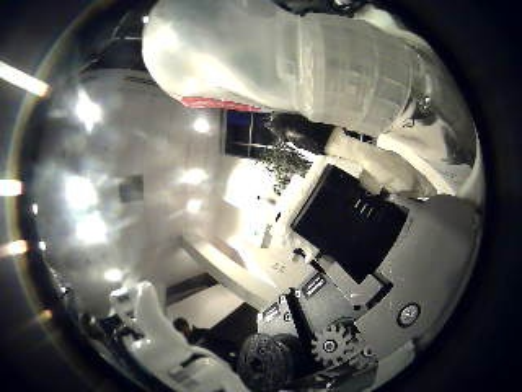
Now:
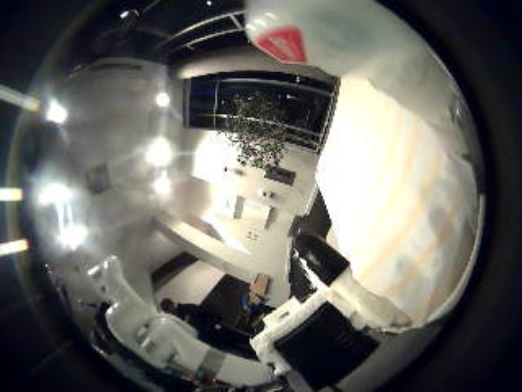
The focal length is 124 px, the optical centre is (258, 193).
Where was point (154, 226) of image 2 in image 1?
[179, 243]
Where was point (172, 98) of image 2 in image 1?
[210, 125]
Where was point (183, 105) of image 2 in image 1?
[220, 132]
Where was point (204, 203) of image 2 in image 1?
[233, 229]
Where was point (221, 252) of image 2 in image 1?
[244, 280]
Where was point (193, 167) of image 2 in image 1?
[225, 191]
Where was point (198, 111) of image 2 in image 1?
[233, 139]
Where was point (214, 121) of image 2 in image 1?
[248, 150]
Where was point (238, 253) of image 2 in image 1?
[263, 285]
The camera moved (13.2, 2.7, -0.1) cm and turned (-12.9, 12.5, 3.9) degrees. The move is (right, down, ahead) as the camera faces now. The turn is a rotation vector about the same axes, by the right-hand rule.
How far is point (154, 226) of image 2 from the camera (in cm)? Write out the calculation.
Match in image 1: (179, 243)
Lens distortion: too large to triangulate
Depth ≈ 325.3 cm
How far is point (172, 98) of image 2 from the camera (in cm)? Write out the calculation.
Match in image 1: (210, 125)
Lens distortion: too large to triangulate
Depth ≈ 258.4 cm
